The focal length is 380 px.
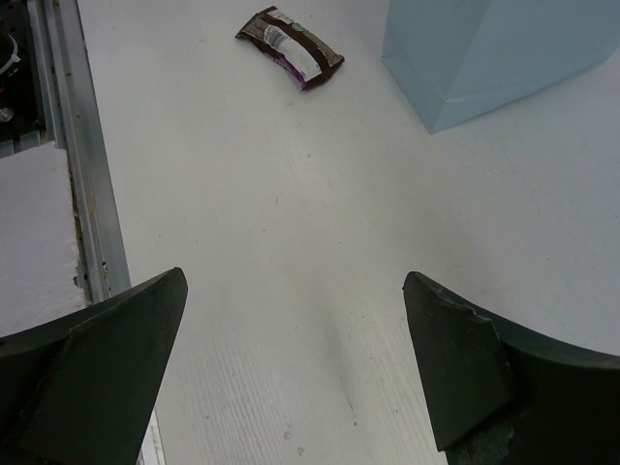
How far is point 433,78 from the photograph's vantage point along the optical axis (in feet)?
1.088

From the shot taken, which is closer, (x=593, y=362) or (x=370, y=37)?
(x=593, y=362)

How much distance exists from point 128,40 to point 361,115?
0.978 ft

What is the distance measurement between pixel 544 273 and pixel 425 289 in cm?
26.5

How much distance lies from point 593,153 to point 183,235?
404 millimetres

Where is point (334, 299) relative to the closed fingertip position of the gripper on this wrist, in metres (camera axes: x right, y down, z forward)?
(0.028, 0.038, 0.185)

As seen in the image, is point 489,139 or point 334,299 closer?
point 334,299

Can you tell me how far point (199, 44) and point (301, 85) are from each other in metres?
0.146

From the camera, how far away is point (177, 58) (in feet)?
1.428

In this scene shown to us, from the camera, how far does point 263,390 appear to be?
313 millimetres

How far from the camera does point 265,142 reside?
1.282 feet

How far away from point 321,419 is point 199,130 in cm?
30.6

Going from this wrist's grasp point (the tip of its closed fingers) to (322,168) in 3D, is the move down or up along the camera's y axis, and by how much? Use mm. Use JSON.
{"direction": "up", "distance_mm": 86}

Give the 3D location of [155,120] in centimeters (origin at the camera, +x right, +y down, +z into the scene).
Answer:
(-16.8, -12.8, 40.9)

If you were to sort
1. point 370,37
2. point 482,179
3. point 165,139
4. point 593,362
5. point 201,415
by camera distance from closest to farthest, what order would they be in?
1. point 593,362
2. point 201,415
3. point 482,179
4. point 165,139
5. point 370,37

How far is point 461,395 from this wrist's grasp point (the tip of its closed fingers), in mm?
74

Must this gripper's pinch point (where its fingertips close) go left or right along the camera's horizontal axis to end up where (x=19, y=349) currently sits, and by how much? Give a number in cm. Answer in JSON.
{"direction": "left", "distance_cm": 4.9}

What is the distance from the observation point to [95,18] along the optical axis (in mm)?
465

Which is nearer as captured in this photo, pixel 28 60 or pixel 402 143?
pixel 402 143

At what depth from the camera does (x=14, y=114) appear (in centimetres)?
41.9

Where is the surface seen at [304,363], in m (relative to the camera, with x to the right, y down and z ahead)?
(-0.005, 0.105, 0.318)

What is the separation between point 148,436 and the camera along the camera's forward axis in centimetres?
30.8

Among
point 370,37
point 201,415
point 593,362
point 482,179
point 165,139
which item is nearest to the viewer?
point 593,362

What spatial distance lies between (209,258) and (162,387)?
11.8 cm

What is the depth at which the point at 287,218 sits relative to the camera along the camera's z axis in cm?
36.2

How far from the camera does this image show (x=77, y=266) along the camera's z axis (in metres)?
0.358

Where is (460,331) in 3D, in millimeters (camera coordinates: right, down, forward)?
(39, 24, 97)
